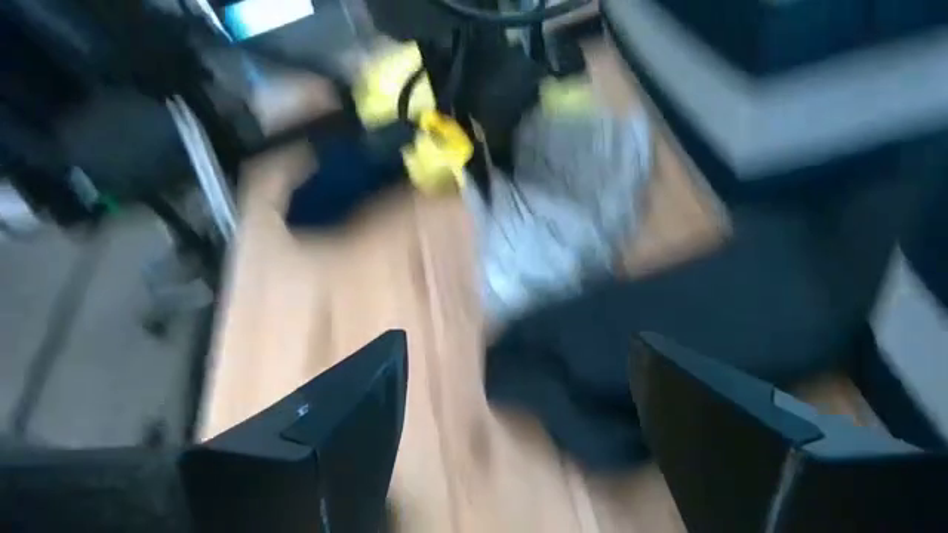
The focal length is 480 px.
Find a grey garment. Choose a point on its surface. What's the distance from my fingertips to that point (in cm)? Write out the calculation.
Where the fingertips would meet: pixel (528, 350), depth ≈ 10.9 cm
Grey garment: pixel (557, 222), depth ≈ 42.7 cm
Ahead = object depth − fingertip depth = 42.7 − 10.9 = 31.8 cm
Right of the fingertips ≈ 5.7 cm
Down from the fingertips ≈ -5.9 cm
Distance = √(ahead² + right² + down²) = √(31.8² + 5.7² + (-5.9)²) = 32.8 cm
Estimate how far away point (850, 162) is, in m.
0.326
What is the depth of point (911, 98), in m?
0.282
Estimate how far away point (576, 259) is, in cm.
40.1
